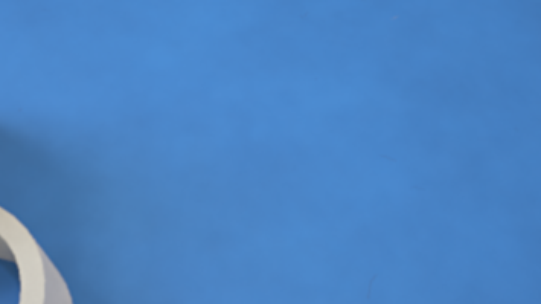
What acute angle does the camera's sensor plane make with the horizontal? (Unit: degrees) 33
